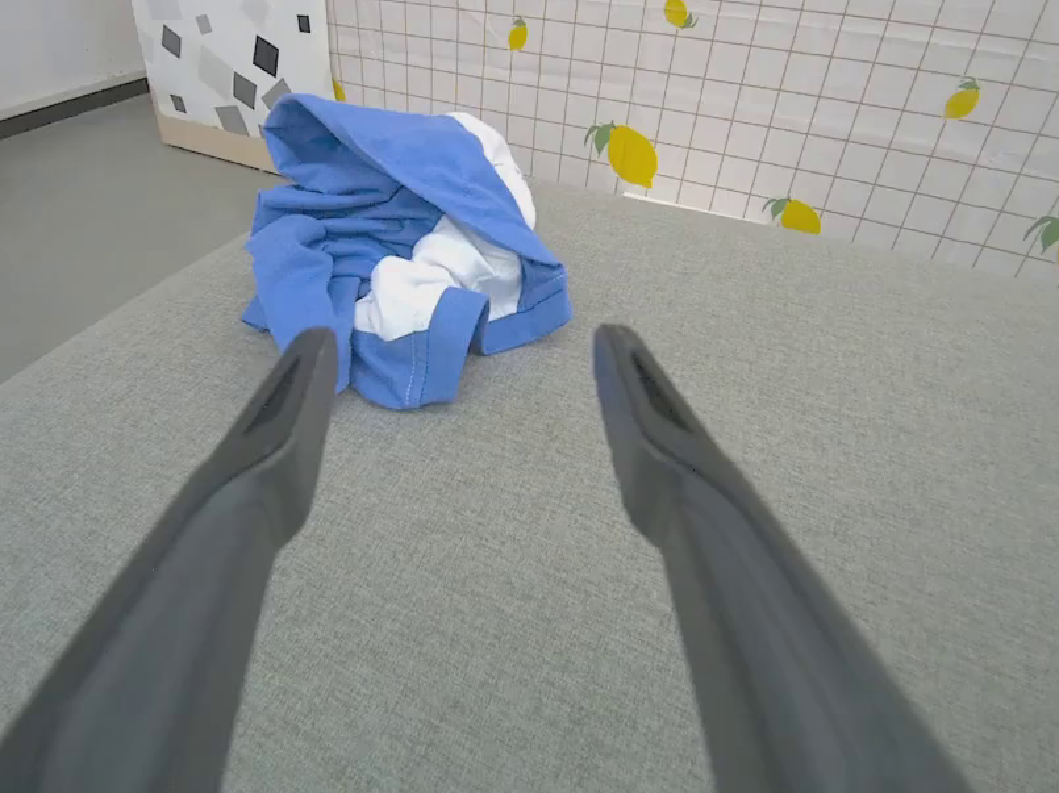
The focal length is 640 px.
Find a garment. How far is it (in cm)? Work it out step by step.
Pixel: (386, 280)
Endpoints: (249, 240), (564, 277)
Apparent size = sqrt((564 - 249)**2 + (277 - 240)**2) = 317 px
True size ~ 16.1 cm
Distance = focal length * true size / apparent size = 640 * 16.1 / 317 = 32.5 cm
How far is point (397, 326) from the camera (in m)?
0.30
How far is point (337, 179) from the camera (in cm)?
35.1
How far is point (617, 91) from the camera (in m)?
0.98
